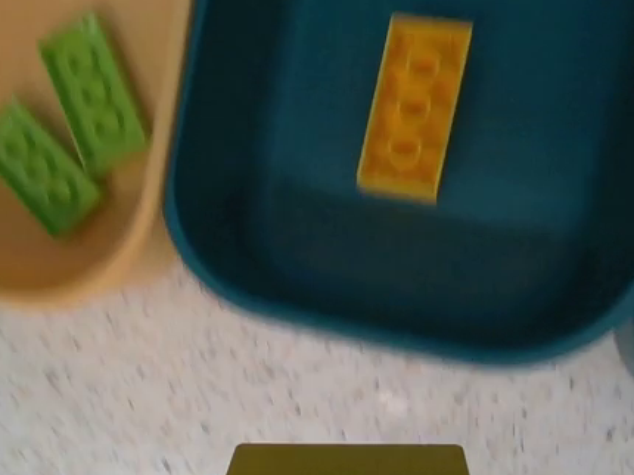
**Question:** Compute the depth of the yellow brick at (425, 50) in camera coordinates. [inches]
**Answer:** Depth: 8.7 inches.

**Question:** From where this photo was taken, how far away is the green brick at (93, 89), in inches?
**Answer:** It's 10.1 inches away.

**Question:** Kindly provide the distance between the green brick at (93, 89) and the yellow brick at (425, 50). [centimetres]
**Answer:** Somewhere around 14.7 centimetres.

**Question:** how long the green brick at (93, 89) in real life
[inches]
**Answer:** Maybe 2.6 inches.

